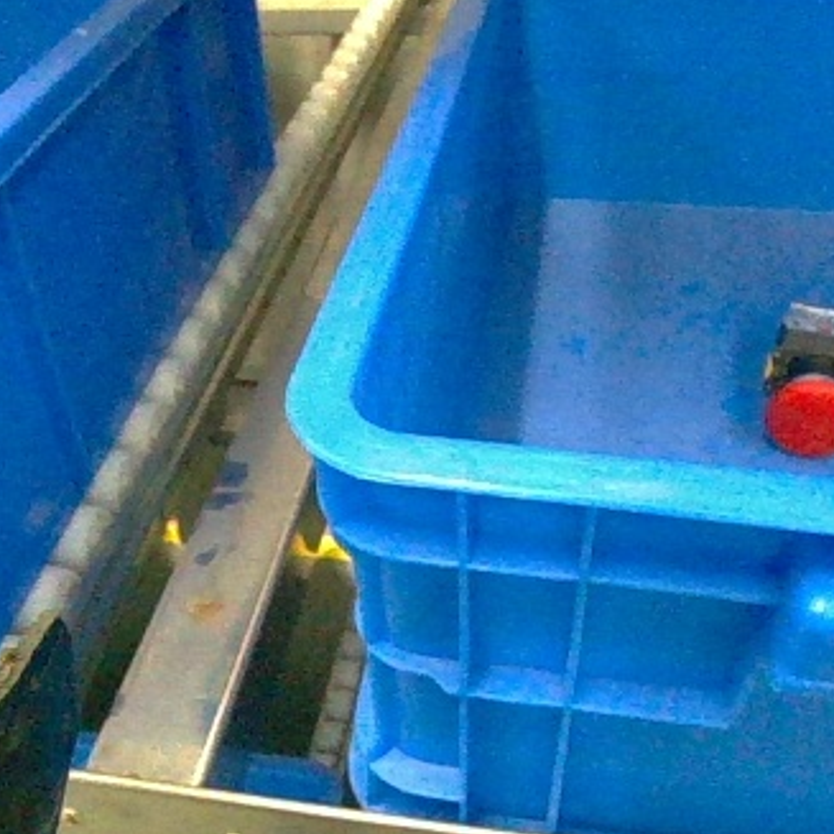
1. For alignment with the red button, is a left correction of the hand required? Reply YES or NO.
NO
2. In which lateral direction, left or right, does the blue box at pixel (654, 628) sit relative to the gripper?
right
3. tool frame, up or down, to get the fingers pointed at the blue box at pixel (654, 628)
down
